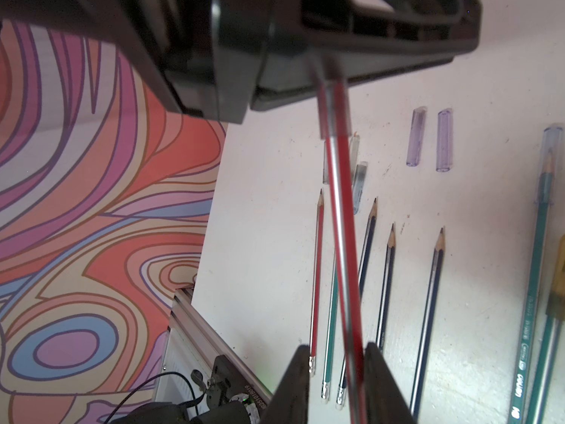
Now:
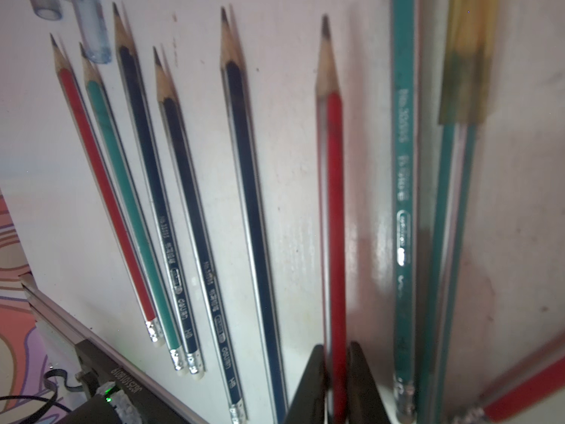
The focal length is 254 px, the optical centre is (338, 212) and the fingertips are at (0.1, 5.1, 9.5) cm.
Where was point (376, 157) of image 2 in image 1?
[510, 314]
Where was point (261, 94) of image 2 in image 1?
[449, 265]
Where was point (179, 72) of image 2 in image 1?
[400, 237]
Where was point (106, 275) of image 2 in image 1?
[276, 316]
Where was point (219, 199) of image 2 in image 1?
[403, 301]
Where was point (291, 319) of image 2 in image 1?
[433, 383]
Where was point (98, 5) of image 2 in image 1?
[361, 191]
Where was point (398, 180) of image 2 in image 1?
[524, 330]
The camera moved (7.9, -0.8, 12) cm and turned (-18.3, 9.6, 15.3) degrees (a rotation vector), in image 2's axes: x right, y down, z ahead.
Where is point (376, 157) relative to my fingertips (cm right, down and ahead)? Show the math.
Same point in image 1: (510, 314)
Lens distortion: small
With the camera's turn undone = (510, 314) rotated by (18.3, -9.6, -15.3) degrees = (456, 187)
Shift in x = 456 - 376 = 80 px
Pixels from centre = 456 - 338 = 118 px
Depth = (focal length · move right - pixels from centre · move ahead) / shift = (254 · 7.9 - 118 · 12) / 80 = (2006.6 - 1416) / 80 = 590.6 / 80 = 7.4 cm
Right of the camera = (x - centre x) · depth / focal length = (376 - 338) · 7.4 / 254 = 1.1 cm
Down from the camera = (y - centre y) · depth / focal length = (157 - 212) · 7.4 / 254 = -1.6 cm
Offset = (right, down, depth) - fingertips = (1.1, -1.6, 7.4) - (0.1, 5.1, 9.5) = (1.0, -6.7, -2.1) cm
Would the fingertips close on that exact spot? no
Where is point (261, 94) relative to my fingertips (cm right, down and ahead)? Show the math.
Same point in image 1: (449, 265)
Lens distortion: small
With the camera's turn undone = (449, 265) rotated by (18.3, -9.6, -15.3) degrees = (400, 159)
Shift in x = 400 - 261 = 139 px
Pixels from centre = 400 - 338 = 62 px
Depth = (focal length · move right - pixels from centre · move ahead) / shift = (254 · 7.9 - 62 · 12) / 139 = (2006.6 - 744) / 139 = 1262.6 / 139 = 9.1 cm
Right of the camera ≈ -2.8 cm
Down from the camera ≈ -3.9 cm
Offset = (right, down, depth) - fingertips = (-2.8, -3.9, 9.1) - (0.1, 5.1, 9.5) = (-2.9, -9.0, -0.4) cm
Would the fingertips close on that exact spot? no
